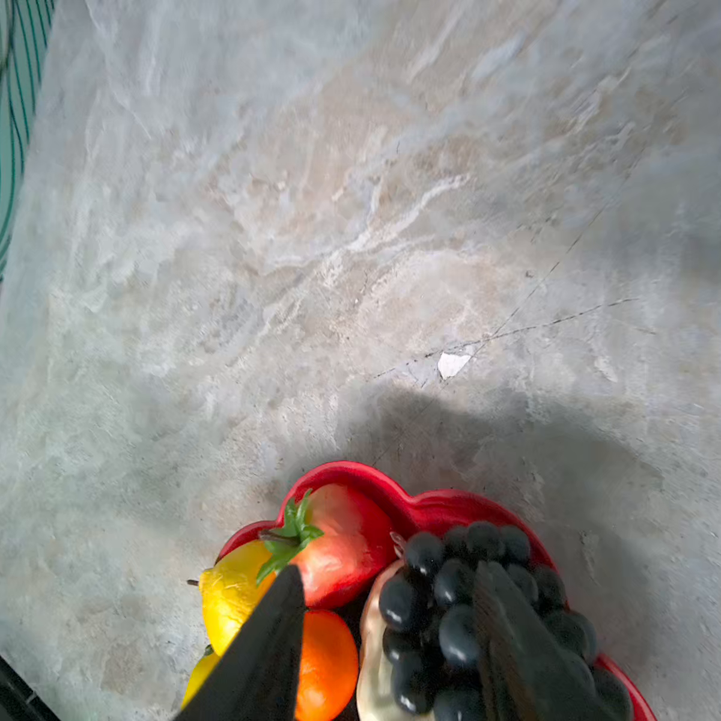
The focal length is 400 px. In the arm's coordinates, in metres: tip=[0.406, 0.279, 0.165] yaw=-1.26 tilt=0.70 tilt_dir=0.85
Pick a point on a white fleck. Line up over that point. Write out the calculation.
White fleck: at (450, 364)
Going straight down, the gripper lands at: (474, 498)
Error right in the image ≈ -0.023 m
Error up in the image ≈ 0.066 m
Image right, in the arm's axes = (cos(yaw), sin(yaw)) = (cos(-1.26), sin(-1.26)) = (0.306, -0.952)
Image up, in the arm's axes = (-sin(yaw), cos(yaw)) = (0.952, 0.306)
Move = error right × image right + error up × image up = -0.023 × (0.306, -0.952) + 0.066 × (0.952, 0.306) = (0.056, 0.042) m
New position = tip + move = (0.406, 0.279) + (0.056, 0.042) = (0.462, 0.321) m
Length of the move = √(0.056² + 0.042²) = 0.070 m
Lined up before the move (within 0.02 m)? 0.070 ≥ 0.02, so no
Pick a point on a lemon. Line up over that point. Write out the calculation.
Lemon: at (229, 589)
Going straight down, the gripper lands at: (474, 498)
Error right in the image ≈ -0.122 m
Error up in the image ≈ -0.049 m
Image right, in the arm's axes = (cos(yaw), sin(yaw)) = (cos(-1.26), sin(-1.26)) = (0.306, -0.952)
Image up, in the arm's axes = (-sin(yaw), cos(yaw)) = (0.952, 0.306)
Move = error right × image right + error up × image up = -0.122 × (0.306, -0.952) + (-0.049) × (0.952, 0.306) = (-0.084, 0.101) m
New position = tip + move = (0.406, 0.279) + (-0.084, 0.101) = (0.322, 0.380) m
Length of the move = √((-0.084)² + 0.101²) = 0.131 m
Lined up before the move (within 0.02 m)? 0.131 ≥ 0.02, so no
